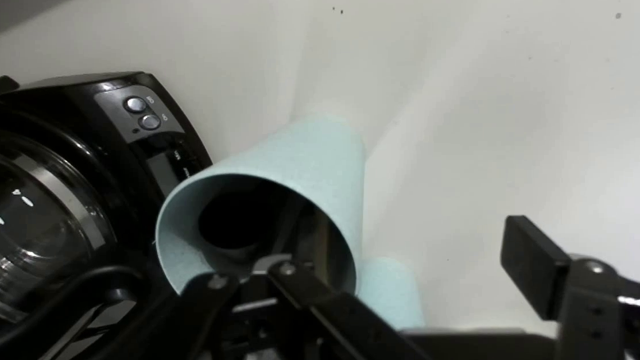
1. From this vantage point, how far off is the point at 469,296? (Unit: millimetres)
I'd say 310 millimetres.
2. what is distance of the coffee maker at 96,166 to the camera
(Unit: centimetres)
Close to 26.7 centimetres.
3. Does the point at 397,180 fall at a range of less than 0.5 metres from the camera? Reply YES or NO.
YES.
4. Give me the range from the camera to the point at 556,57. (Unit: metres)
0.228 metres, roughly.
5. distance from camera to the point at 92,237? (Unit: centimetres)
26.2 centimetres or so.
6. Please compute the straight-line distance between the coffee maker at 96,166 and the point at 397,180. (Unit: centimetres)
Best guess: 19.2 centimetres.
